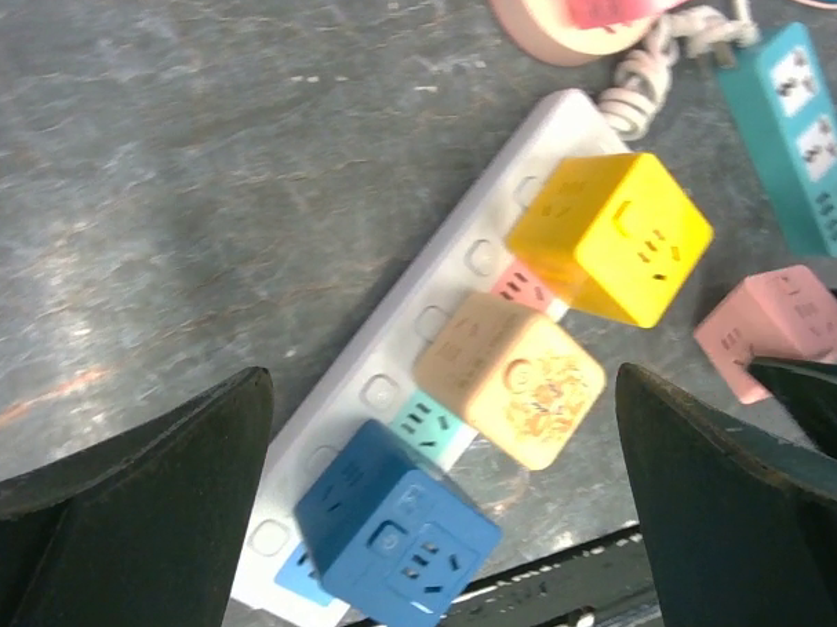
Which is horizontally closer to the image's left edge, the blue cube seen at (401, 538) or the yellow cube seen at (612, 232)?
(A) the yellow cube (B) the blue cube
(B) the blue cube
Which direction, as seen by the camera, would carry the yellow cube seen at (612, 232) away from the long white power strip seen at (364, 387) rather than toward it: left or right?
(A) left (B) right
(B) right
